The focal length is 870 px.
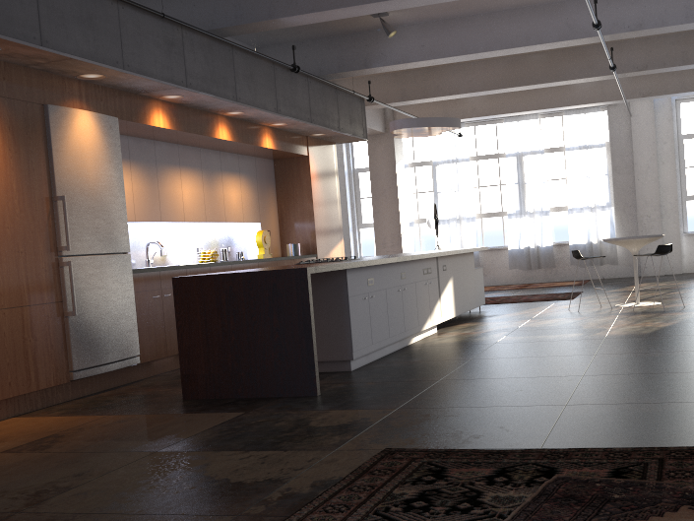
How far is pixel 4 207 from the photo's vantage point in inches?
269

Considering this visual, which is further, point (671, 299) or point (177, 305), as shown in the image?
point (671, 299)

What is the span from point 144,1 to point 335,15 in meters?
2.12

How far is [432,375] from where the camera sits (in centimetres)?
699

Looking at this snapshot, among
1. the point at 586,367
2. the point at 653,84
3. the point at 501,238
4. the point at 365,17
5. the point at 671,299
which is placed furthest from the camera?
the point at 501,238

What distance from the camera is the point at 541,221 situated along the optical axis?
19244 millimetres

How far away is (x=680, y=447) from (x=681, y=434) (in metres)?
0.33

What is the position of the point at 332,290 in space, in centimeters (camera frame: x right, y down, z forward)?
(-12, 26, 764)

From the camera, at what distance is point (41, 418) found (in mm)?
6639

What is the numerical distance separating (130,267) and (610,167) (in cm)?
1340

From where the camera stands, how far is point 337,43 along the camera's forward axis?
39.1ft

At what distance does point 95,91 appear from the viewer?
801cm

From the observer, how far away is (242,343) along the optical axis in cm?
671

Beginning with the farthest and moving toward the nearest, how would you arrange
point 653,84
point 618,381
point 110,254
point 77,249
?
point 653,84 > point 110,254 > point 77,249 > point 618,381

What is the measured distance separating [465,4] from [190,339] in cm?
603

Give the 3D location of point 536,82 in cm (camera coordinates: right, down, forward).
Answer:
(303, -284, 1381)

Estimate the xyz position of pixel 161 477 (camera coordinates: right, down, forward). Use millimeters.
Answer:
(-925, 1089, 4435)

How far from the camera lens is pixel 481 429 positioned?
15.8ft

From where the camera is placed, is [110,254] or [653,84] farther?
[653,84]

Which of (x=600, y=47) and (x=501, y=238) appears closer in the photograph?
(x=600, y=47)

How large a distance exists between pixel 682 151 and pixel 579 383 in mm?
14089

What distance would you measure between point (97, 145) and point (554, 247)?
13344 mm

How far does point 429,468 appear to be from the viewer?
4.05 m
